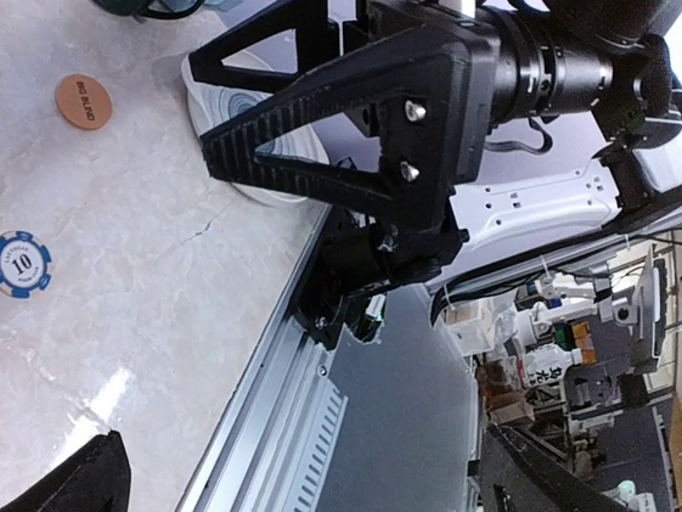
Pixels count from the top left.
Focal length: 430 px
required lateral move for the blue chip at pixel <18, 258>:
left
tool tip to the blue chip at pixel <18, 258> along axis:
12.5 centimetres
